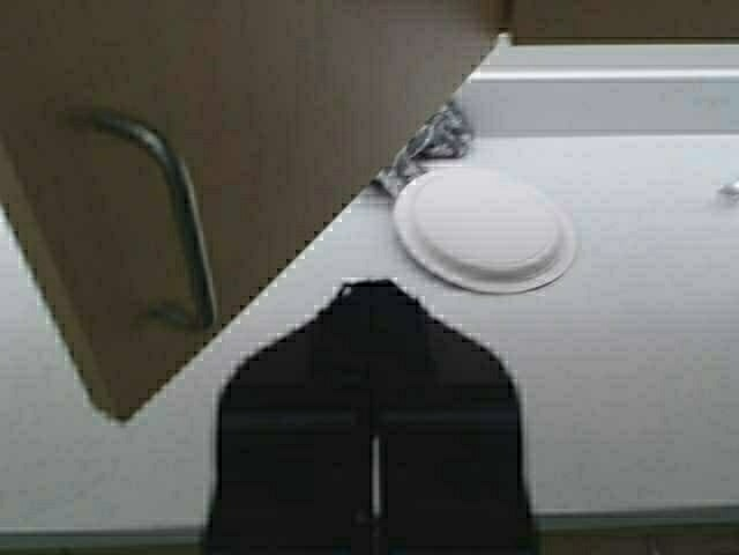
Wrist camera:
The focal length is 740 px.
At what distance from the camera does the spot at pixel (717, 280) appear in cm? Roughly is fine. 80
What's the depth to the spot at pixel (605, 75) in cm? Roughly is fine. 87
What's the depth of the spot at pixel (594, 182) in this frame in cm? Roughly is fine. 93
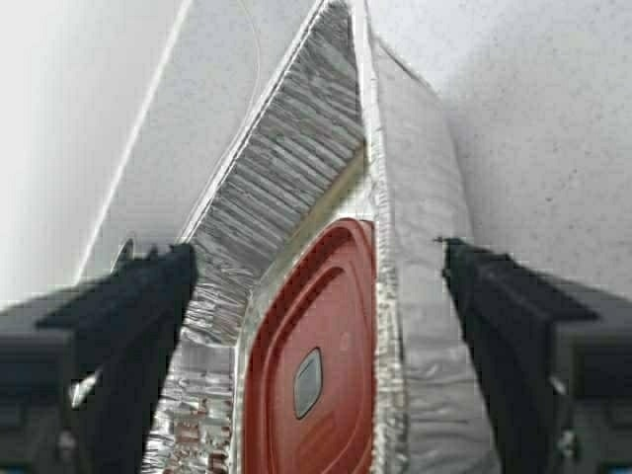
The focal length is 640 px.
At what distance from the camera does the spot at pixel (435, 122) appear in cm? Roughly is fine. 26
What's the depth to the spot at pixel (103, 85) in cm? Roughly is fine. 59
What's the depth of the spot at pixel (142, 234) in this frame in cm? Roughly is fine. 78
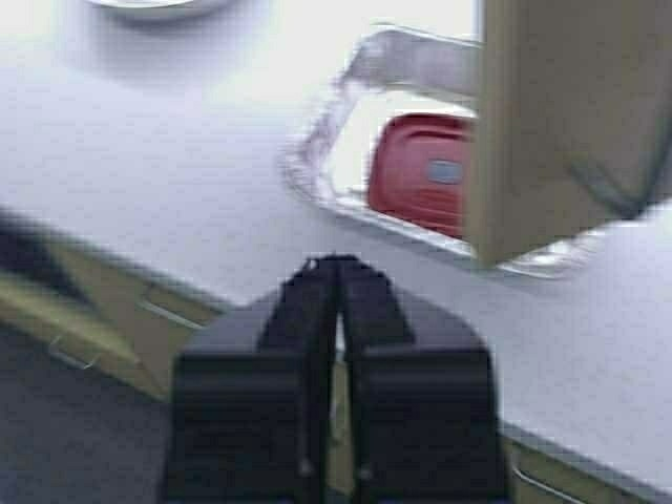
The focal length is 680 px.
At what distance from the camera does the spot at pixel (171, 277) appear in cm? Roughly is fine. 60
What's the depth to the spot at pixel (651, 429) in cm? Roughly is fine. 51
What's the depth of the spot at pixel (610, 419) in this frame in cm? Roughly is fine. 52
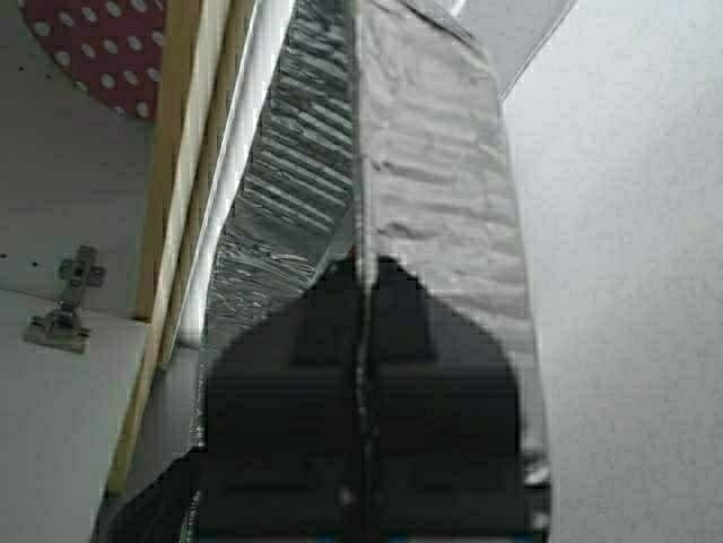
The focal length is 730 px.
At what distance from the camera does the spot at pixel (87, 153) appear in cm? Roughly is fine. 85
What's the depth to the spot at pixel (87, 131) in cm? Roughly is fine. 86
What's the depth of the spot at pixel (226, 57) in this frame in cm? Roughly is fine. 81
